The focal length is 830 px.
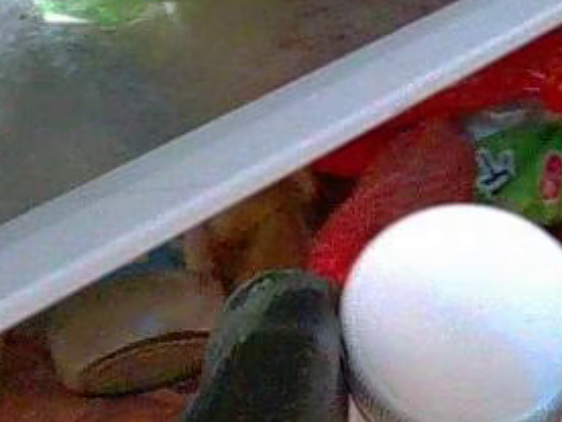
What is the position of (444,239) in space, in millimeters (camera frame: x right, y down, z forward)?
(19, 3, 92)

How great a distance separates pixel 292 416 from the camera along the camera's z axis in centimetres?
7.1

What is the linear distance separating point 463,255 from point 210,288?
0.262m

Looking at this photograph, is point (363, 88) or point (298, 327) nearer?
point (298, 327)

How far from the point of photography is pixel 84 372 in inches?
13.03

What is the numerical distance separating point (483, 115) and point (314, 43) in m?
0.115

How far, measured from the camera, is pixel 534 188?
0.377m

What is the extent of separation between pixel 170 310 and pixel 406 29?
0.141 metres

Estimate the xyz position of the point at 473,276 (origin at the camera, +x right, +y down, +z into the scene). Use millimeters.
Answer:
(21, 7, 90)

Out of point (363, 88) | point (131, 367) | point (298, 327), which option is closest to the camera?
point (298, 327)

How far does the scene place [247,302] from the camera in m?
0.093

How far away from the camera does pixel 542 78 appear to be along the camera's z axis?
36.6cm

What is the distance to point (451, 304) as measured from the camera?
89 mm

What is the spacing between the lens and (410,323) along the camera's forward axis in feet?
0.291

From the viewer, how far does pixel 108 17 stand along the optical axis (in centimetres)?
33.6

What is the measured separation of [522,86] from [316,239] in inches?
4.56

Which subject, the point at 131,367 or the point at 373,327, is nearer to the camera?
the point at 373,327

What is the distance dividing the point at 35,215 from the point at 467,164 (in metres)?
0.206

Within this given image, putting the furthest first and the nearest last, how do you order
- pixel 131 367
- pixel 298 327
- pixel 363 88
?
pixel 131 367 → pixel 363 88 → pixel 298 327

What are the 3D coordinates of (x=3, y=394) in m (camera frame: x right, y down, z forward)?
(-0.109, 0.073, 0.344)

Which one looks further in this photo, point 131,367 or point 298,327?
point 131,367

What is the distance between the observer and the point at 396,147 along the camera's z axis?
0.369 metres

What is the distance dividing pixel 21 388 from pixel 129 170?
14.1 cm
